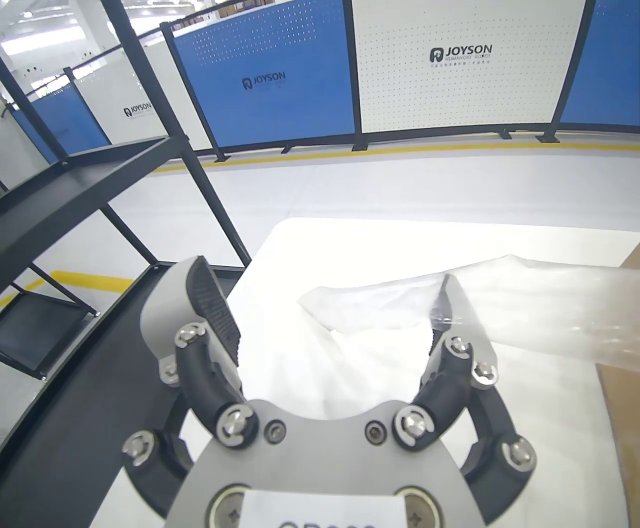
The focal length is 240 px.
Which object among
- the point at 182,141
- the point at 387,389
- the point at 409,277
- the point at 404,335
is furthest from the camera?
the point at 182,141

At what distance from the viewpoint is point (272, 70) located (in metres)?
1.829

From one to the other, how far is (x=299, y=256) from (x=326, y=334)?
0.432 ft

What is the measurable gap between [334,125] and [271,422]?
92.11 inches

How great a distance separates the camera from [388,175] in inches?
66.40

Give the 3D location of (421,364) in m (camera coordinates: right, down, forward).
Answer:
(0.088, 0.092, 0.218)

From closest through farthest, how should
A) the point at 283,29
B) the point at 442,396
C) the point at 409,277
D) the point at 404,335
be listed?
1. the point at 442,396
2. the point at 404,335
3. the point at 409,277
4. the point at 283,29

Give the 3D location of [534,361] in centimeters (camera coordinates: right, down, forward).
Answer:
(18.5, 8.6, 20.1)

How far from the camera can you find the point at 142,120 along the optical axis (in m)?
2.246

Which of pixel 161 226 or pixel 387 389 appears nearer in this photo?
pixel 387 389

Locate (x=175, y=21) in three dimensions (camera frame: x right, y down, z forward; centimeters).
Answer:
(-116.1, -187.9, 167.3)

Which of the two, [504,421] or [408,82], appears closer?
[504,421]

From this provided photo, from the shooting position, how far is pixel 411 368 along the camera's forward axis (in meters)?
0.217

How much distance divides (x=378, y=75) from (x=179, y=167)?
2132 millimetres

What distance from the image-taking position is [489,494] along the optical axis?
2.22 inches

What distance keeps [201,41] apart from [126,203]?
4.866 feet

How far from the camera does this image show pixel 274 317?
0.283 m

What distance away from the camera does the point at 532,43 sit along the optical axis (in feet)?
4.380

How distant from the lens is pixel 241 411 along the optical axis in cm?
6.2

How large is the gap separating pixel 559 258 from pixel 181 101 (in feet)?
9.389

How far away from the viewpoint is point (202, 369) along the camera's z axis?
7.3cm

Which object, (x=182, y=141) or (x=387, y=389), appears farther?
(x=182, y=141)

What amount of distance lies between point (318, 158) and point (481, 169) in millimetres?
1270
